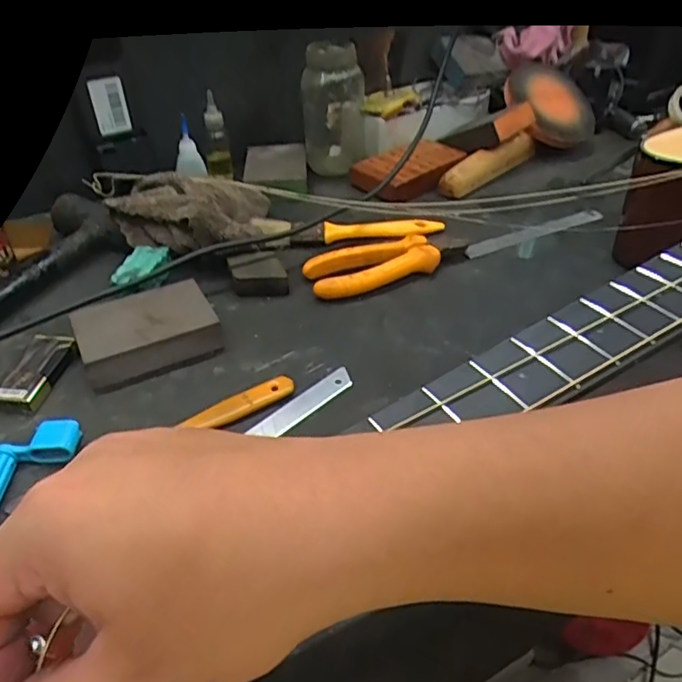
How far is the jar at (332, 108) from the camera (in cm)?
67.7
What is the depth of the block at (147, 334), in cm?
45.7
